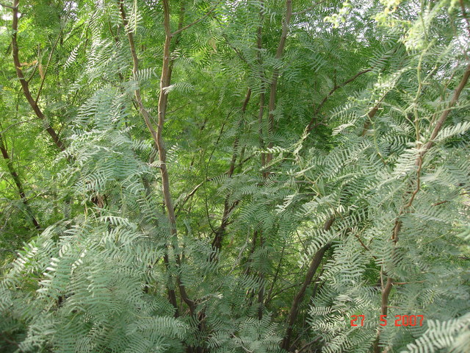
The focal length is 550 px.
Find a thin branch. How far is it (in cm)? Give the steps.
Location: (47, 66)
Endpoints: (34, 102), (61, 28)
Apparent size = √((61 − 34)² + (102 − 28)²) = 79 px
Real size ≈ 35.0 cm
Depth = focal length × real size ÷ apparent size = 550 × 35.0 ÷ 79 = 243.7 cm
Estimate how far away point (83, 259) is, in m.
1.604
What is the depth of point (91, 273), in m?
1.563
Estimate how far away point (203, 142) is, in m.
2.636
